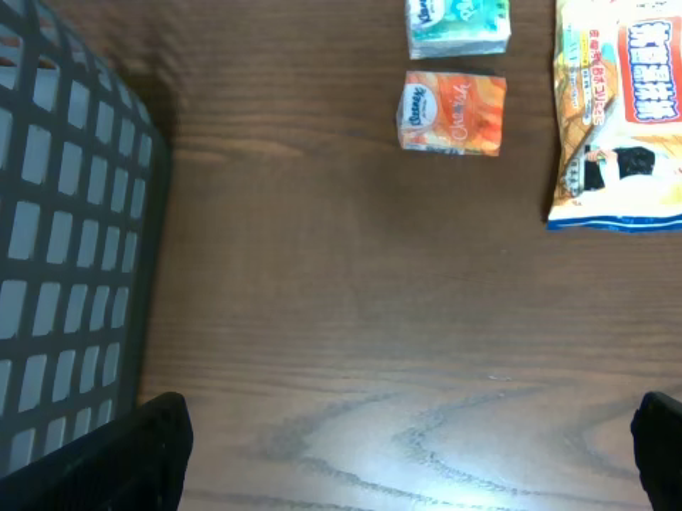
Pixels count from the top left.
Estimate depth: the small orange packet at pixel (452,104). Give it in cm. Reply in plain English.
Answer:
Roughly 32.8 centimeters.
I need to know whether the red label at pixel (654,84) is less than 70 centimeters from the hand's fingertips.
Answer:
Yes.
Please say distance from gripper finger tip until the small teal-green packet at pixel (455,27). Give it in cm. Reply in plain English.
Answer:
It measures 31.3 centimeters.
